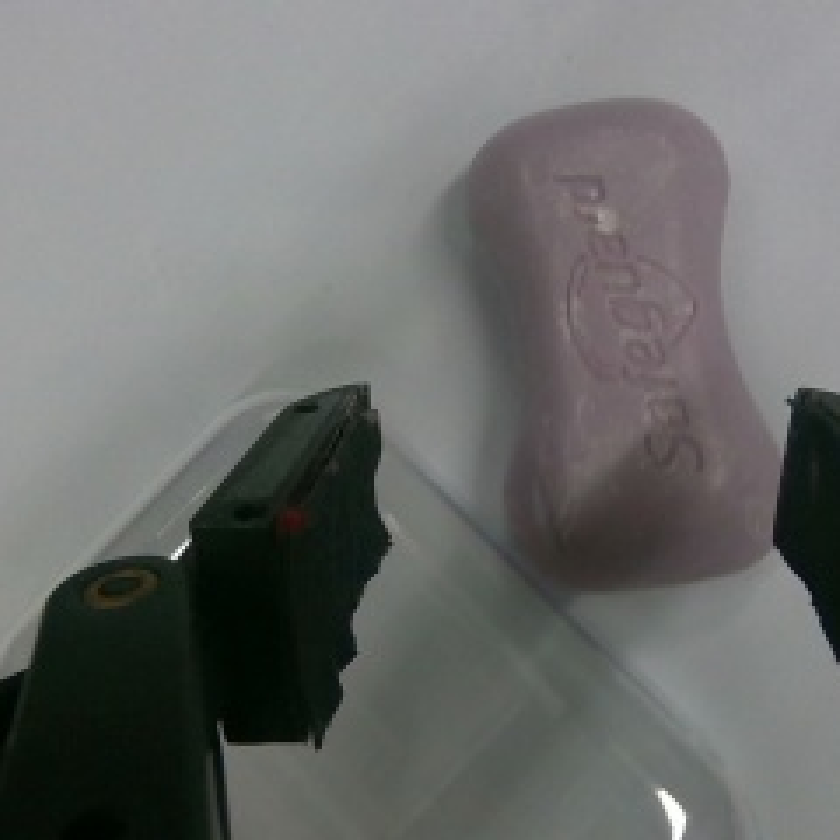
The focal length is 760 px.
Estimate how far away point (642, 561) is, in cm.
13.3
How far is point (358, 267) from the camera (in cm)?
17.1
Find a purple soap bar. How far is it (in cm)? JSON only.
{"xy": [642, 481], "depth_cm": 12.9}
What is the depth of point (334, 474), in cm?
8.6
